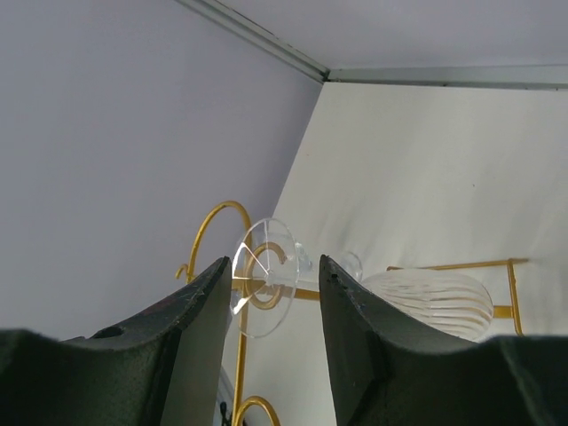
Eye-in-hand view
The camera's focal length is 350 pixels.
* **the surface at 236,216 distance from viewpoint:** 83 cm
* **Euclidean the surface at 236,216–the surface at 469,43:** 57 cm
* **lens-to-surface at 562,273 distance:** 34 cm
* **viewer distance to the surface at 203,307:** 9 cm
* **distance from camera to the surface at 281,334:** 68 cm
